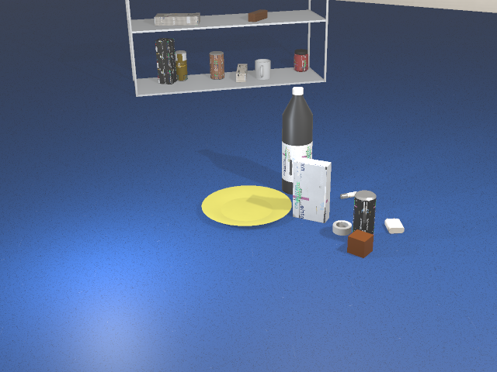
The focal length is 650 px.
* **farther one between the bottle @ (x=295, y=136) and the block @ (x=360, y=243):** the bottle
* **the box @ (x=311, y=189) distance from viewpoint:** 5.6 ft
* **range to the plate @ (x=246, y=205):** 6.0 ft
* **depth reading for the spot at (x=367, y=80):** 9.8 ft
